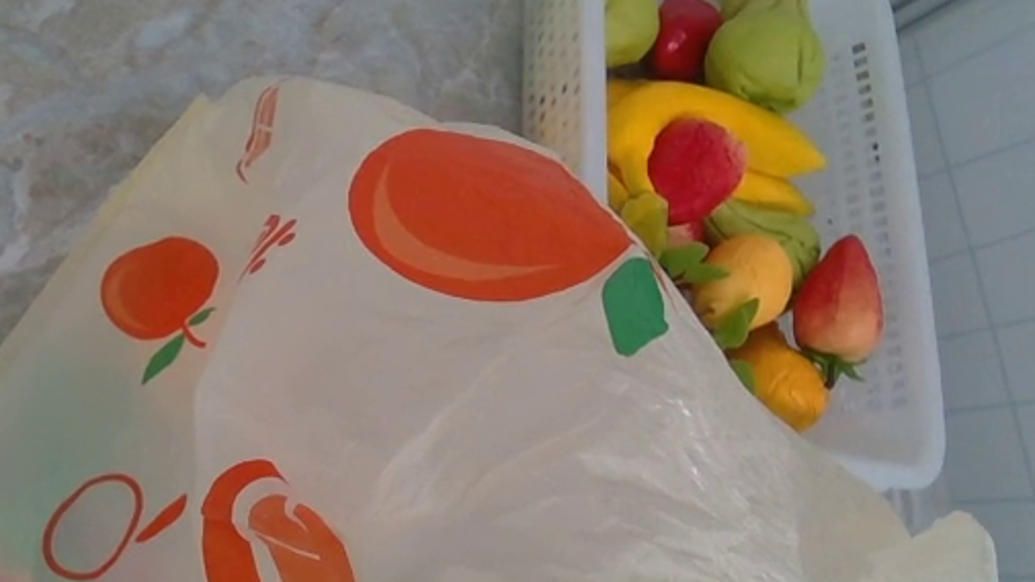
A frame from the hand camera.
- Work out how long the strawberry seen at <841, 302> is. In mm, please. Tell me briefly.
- Probably 78 mm.
